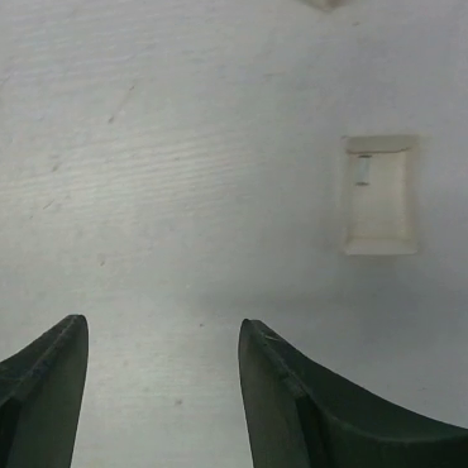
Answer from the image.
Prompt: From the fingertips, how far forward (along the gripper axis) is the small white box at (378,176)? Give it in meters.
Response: 0.093m

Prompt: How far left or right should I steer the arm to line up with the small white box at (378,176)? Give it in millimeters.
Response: 96mm to the right

